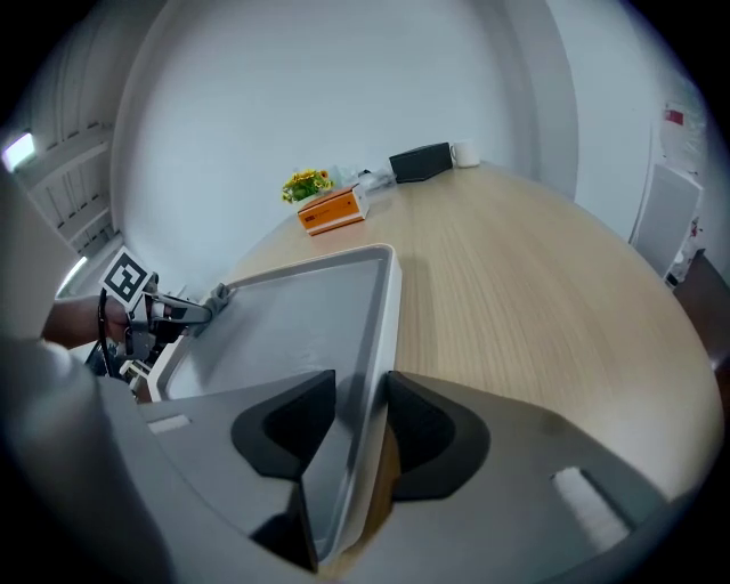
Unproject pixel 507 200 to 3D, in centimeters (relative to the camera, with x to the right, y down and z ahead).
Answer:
(26.1, -16.5, 24.4)

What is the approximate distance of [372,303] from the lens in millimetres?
157

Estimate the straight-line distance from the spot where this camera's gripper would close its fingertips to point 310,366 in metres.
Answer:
0.042

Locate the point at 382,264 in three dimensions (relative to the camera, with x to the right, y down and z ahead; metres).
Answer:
(0.019, -0.029, 0.193)

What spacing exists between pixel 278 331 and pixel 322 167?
2.832ft

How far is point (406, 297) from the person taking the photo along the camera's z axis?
0.559 ft

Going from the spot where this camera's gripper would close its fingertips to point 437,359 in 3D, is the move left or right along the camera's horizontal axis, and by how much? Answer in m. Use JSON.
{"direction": "right", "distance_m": 0.059}

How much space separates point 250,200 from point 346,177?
2.112 ft

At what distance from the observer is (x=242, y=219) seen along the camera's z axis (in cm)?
98.3

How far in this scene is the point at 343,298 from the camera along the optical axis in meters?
0.176

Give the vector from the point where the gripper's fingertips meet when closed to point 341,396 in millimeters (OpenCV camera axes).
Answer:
(-10, 22, 2)

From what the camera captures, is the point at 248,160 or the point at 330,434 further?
the point at 248,160

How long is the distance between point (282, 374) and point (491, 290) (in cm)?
19.9

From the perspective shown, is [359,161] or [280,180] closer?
[359,161]

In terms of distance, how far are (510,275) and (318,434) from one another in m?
0.200

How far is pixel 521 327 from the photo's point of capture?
0.103 meters

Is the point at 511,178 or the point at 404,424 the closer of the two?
the point at 404,424

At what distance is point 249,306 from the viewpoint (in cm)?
20.8

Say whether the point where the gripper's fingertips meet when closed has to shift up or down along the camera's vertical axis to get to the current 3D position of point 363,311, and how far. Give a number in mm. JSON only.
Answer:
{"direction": "up", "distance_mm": 33}

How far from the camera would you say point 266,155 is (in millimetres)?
691

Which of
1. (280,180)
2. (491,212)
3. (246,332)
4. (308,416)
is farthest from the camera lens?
(280,180)

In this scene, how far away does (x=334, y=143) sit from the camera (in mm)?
635

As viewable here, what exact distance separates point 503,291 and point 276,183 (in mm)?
1083

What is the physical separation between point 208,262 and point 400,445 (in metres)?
2.036

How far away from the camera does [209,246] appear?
1193mm

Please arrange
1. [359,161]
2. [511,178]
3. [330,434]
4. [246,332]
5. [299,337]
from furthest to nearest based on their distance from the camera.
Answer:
[359,161] → [511,178] → [246,332] → [299,337] → [330,434]

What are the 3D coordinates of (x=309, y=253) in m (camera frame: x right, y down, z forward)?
(-0.117, -0.074, 0.345)
